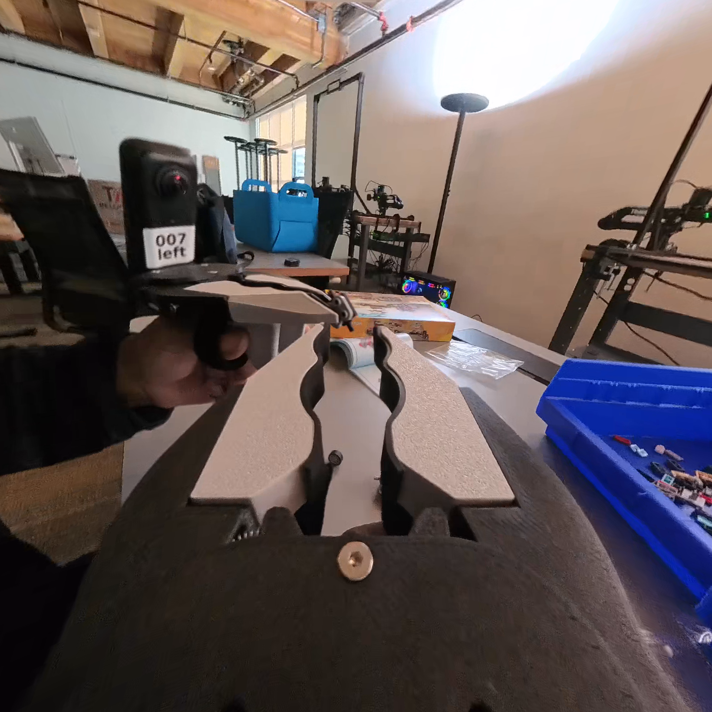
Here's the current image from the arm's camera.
The Euclidean distance from the spot at pixel (679, 587) to the beige wall at (559, 200) measures 2.90 meters.
The spot at pixel (21, 691) has a depth from the camera of 0.18 meters.
The distance between the camera and the beige wall at (559, 200) comes out to 2.37 meters.
Looking through the camera, the black floor lamp at (465, 102) is about 2.46 meters away.
Along the camera's viewing axis, the spot at pixel (421, 34) is 3.07 meters out.
The actual distance between the black floor lamp at (465, 102) and the spot at pixel (421, 34) is close to 1.38 meters.
